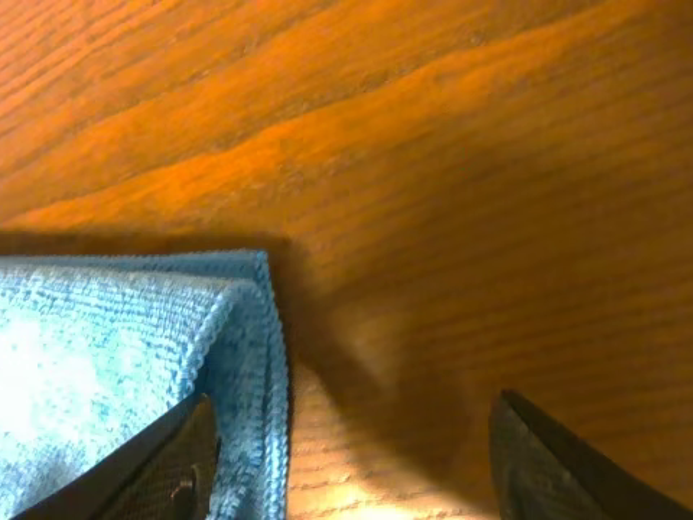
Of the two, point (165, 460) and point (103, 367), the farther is point (103, 367).
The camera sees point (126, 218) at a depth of 0.151 meters.
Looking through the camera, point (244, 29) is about 0.140 meters away.
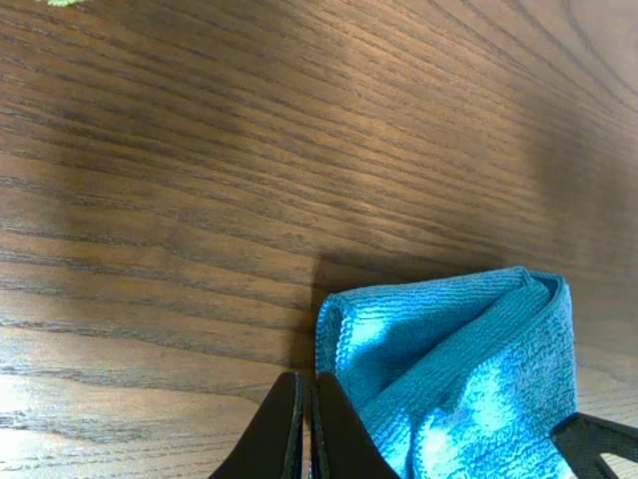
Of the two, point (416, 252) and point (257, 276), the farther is point (416, 252).
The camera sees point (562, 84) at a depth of 0.260 meters.
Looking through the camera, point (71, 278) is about 0.136 meters away.
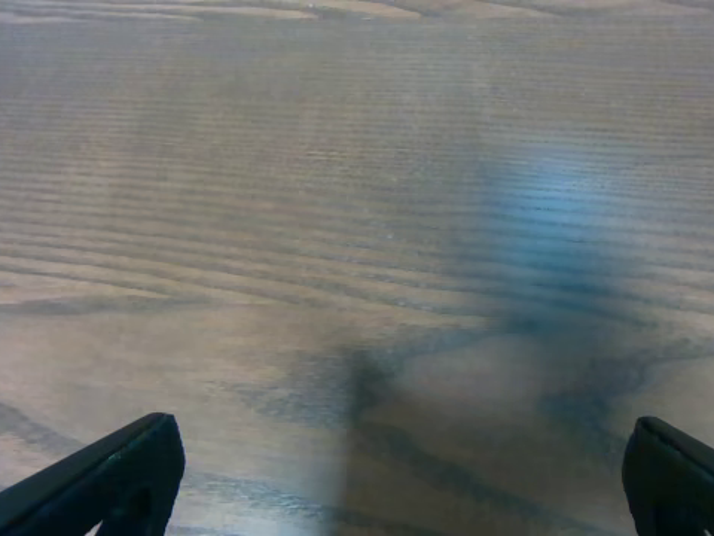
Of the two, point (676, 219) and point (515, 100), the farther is point (515, 100).
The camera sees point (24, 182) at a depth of 0.267 meters.
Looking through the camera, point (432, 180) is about 0.225 meters away.
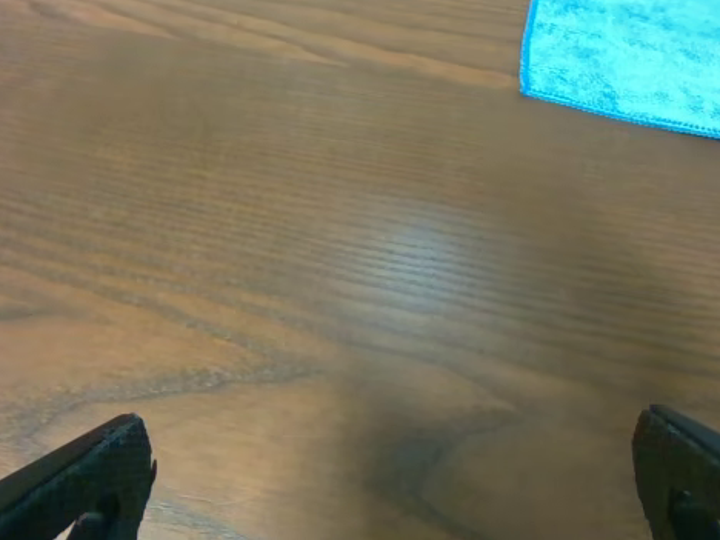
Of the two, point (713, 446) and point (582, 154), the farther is point (582, 154).
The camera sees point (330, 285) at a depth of 0.215 meters.
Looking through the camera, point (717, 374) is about 0.193 meters away.
